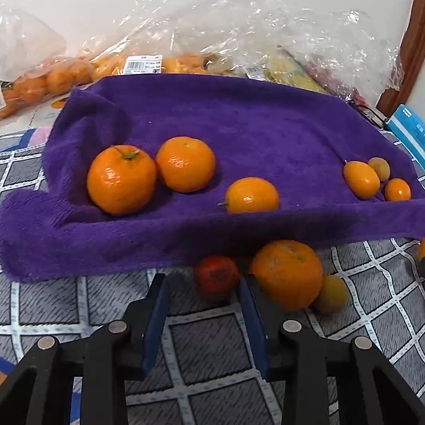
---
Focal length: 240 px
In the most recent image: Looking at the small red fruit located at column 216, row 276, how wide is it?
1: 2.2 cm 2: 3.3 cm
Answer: 1: 2.2 cm
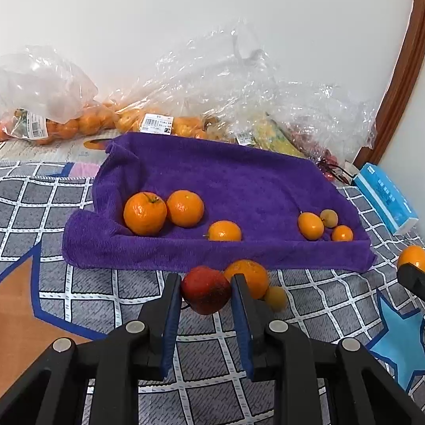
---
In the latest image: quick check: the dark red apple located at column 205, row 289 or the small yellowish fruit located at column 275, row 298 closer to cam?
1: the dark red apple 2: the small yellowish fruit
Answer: 1: the dark red apple
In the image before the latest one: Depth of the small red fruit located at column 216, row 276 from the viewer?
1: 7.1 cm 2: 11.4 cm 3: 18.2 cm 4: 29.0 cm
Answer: 2: 11.4 cm
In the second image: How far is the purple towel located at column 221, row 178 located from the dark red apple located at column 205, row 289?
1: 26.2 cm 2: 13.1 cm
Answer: 1: 26.2 cm
